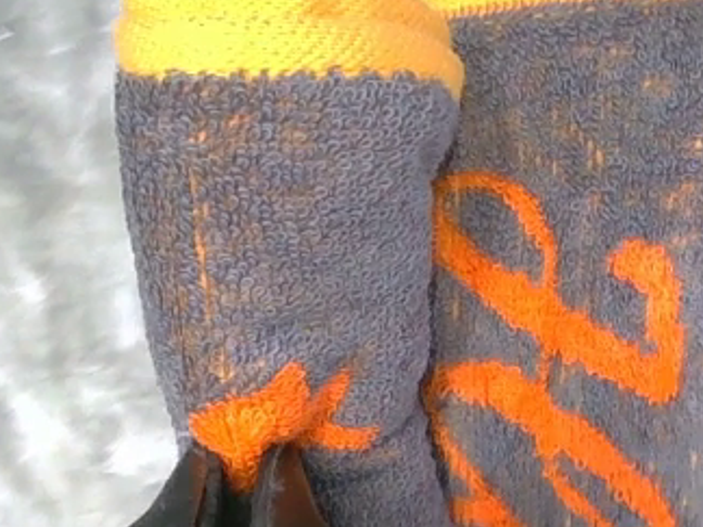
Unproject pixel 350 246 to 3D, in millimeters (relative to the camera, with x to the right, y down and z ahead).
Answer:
(0, -2, 125)

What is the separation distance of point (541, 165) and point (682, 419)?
0.049m

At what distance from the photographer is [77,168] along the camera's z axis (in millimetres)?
182

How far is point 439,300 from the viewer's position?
0.154 meters

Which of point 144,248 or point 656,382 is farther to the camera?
point 656,382

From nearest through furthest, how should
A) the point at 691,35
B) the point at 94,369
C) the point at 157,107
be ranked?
the point at 157,107 < the point at 691,35 < the point at 94,369

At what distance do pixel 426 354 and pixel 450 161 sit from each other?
3.4 centimetres

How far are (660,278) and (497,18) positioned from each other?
5.1 centimetres

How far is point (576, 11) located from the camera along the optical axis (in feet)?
0.483

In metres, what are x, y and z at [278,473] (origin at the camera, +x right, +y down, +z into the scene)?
(-0.011, 0.031, 0.122)

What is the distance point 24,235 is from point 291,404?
9.1cm

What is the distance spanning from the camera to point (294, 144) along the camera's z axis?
0.389 feet

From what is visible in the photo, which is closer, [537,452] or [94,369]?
[537,452]

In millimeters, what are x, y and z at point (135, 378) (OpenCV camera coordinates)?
(-47, 25, 183)

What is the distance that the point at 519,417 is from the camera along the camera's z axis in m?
0.152

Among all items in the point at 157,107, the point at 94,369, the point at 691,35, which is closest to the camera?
the point at 157,107

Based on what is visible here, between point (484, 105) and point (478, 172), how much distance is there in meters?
0.011

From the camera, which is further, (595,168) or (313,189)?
(595,168)

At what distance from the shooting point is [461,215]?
0.500 ft

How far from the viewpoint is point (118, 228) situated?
0.180 meters

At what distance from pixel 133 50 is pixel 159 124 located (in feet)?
0.036

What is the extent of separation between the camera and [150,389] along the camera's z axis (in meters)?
0.182

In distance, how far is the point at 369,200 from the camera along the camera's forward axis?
0.408 ft
